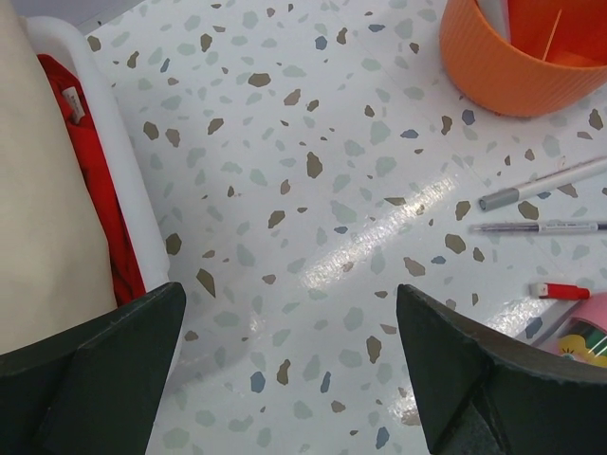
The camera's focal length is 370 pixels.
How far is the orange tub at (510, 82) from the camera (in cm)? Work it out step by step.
True size ≈ 12.2 cm
Opposite edges: (440, 34), (576, 101)
Size in pixels = √((576 − 440)² + (101 − 34)²) = 152 px
Distance = focal length × true size ÷ size in pixels = 370 × 12.2 ÷ 152 = 29.7 cm
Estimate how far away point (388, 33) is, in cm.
35.9
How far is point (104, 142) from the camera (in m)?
0.227
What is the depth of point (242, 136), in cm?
33.9
